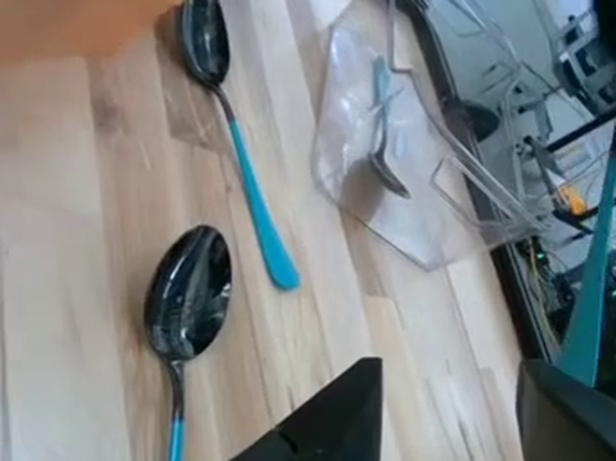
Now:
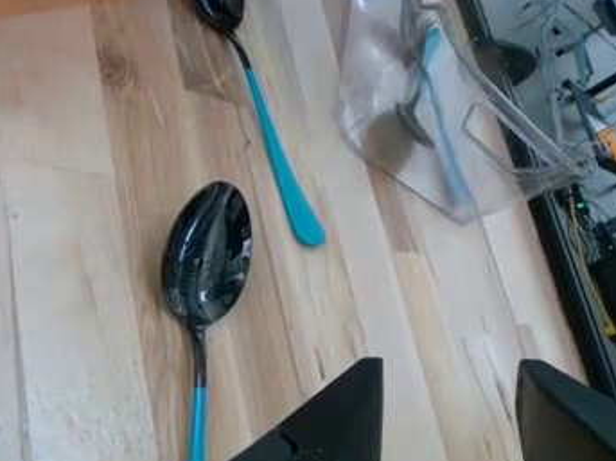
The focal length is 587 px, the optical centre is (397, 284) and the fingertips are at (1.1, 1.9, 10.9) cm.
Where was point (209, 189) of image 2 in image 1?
[194, 232]
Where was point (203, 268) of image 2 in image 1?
[185, 306]
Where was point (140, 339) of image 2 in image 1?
[122, 374]
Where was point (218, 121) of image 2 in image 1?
[201, 168]
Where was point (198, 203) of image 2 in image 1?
[183, 245]
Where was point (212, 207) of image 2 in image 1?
[196, 248]
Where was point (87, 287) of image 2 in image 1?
[72, 322]
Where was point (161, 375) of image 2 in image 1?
[139, 409]
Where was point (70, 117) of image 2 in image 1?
[64, 161]
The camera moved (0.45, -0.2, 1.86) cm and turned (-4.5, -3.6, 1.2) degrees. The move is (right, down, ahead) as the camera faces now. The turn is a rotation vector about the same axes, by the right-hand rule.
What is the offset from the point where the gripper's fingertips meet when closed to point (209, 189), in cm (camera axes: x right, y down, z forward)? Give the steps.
Same point in image 1: (194, 232)
Lens distortion: small
Without the rotation = (194, 232) rotated by (4.5, 3.6, -1.2) degrees = (231, 190)
Parallax in x = 231 - 209 = 22 px
Pixels from centre = 231 - 397 = -166 px
Depth = (focal length · move right - pixels from centre · move ahead) / parallax = (587 · 0.45 - (-166) · 1.86) / 22 = (264.15 - (-308.76)) / 22 = 572.91 / 22 = 26.0 cm
Right of the camera = (x - centre x) · depth / focal length = (209 - 397) · 26.0 / 587 = -8.3 cm
Down from the camera = (y - centre y) · depth / focal length = (189 - 284) · 26.0 / 587 = -4.2 cm
From the fingertips = (right, down, depth) - fingertips = (-8.3, -4.2, 26.0) - (1.1, 1.9, 10.9) = (-9.4, -6.1, 15.1) cm
Would the fingertips close on that exact spot? no
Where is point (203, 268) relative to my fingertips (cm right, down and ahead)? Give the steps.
Same point in image 1: (185, 306)
Lens distortion: small
Without the rotation = (185, 306) rotated by (4.5, 3.6, -1.2) degrees = (226, 264)
Parallax in x = 226 - 203 = 23 px
Pixels from centre = 226 - 397 = -171 px
Depth = (focal length · move right - pixels from centre · move ahead) / parallax = (587 · 0.45 - (-171) · 1.86) / 23 = (264.15 - (-318.06)) / 23 = 582.21 / 23 = 25.3 cm
Right of the camera = (x - centre x) · depth / focal length = (203 - 397) · 25.3 / 587 = -8.4 cm
Down from the camera = (y - centre y) · depth / focal length = (268 - 284) · 25.3 / 587 = -0.7 cm
From the fingertips = (right, down, depth) - fingertips = (-8.4, -0.7, 25.3) - (1.1, 1.9, 10.9) = (-9.5, -2.6, 14.4) cm
Would the fingertips close on that exact spot? no
